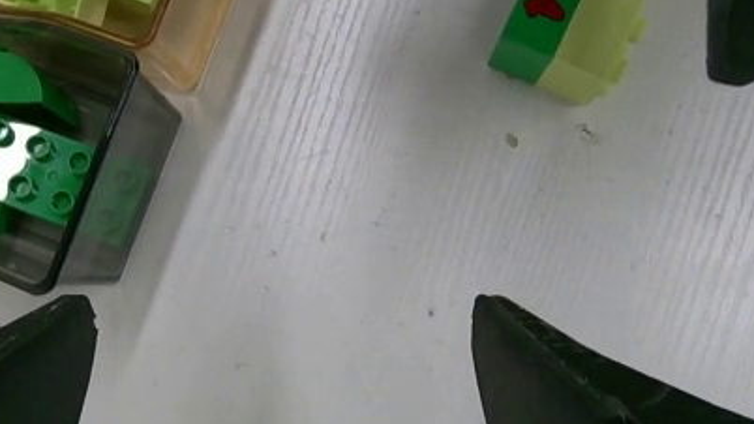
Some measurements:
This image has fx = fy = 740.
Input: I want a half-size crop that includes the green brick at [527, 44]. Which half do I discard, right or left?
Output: Left
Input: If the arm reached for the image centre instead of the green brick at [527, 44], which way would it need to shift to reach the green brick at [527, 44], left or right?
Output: Right
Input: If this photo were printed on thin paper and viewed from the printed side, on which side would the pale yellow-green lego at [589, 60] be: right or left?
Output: Right
